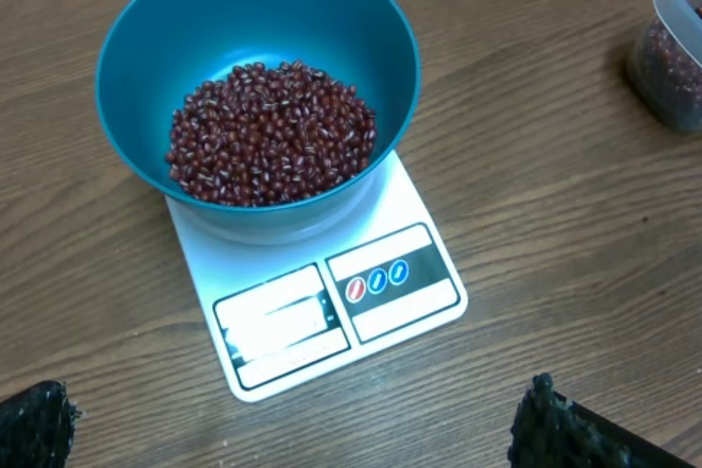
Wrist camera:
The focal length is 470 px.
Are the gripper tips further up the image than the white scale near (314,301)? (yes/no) no
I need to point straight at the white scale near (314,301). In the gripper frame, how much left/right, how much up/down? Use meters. right 0.008 meters and down 0.083 meters
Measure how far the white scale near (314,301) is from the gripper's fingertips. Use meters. 0.188 meters
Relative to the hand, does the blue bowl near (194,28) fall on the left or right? left
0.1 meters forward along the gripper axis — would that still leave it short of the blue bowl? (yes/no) yes
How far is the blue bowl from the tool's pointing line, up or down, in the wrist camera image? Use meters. up 0.065 meters
